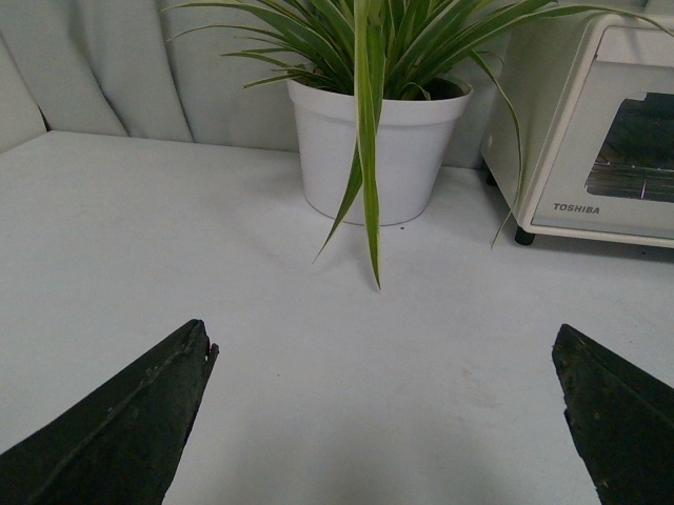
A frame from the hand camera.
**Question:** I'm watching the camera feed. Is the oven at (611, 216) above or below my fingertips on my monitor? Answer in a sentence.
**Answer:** In the picture, the oven at (611, 216) is above the fingertips.

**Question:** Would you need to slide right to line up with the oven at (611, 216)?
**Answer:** yes

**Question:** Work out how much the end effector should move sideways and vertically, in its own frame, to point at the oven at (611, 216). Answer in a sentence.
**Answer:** You'd move 0.23 m right and 0.08 m down.

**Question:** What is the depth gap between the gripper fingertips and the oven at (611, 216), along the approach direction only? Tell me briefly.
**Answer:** Something like 0.25 m.

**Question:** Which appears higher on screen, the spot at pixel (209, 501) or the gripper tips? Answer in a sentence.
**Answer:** The gripper tips are higher in the photo.

